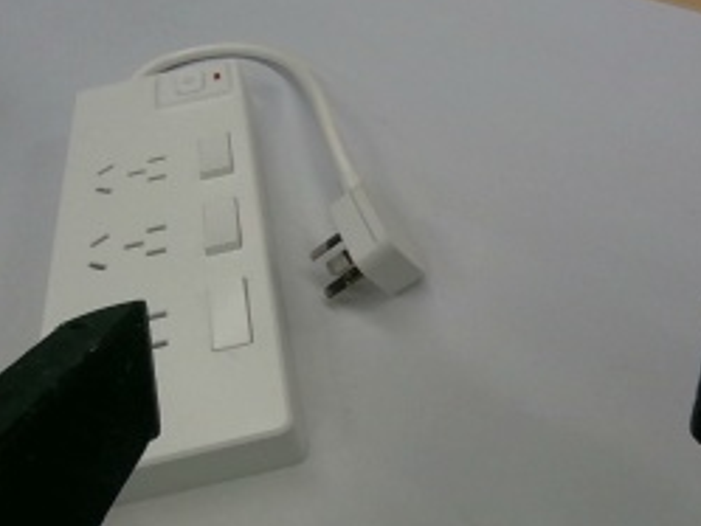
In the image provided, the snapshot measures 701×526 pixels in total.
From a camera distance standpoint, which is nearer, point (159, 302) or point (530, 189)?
point (159, 302)

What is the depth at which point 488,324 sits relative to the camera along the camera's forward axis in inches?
8.97

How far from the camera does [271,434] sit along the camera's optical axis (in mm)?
185

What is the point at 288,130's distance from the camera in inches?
12.42

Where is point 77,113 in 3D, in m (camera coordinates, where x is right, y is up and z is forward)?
(-0.133, 0.073, 0.305)

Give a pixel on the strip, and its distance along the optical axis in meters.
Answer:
(173, 277), 0.228 meters

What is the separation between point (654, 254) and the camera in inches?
9.44

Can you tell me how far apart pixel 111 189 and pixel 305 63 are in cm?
14.3

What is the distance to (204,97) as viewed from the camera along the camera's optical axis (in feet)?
0.977

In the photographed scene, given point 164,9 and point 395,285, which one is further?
point 164,9

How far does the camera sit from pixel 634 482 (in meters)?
0.185

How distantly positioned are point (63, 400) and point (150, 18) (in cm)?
39.0

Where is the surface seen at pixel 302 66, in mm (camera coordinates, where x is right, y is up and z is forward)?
(-25, 103, 325)

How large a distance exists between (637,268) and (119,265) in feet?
0.659

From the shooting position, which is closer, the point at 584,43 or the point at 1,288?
the point at 1,288

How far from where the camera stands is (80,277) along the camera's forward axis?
9.23 inches

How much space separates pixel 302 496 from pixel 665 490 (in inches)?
4.47

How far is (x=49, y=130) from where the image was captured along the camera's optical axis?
33.9 centimetres
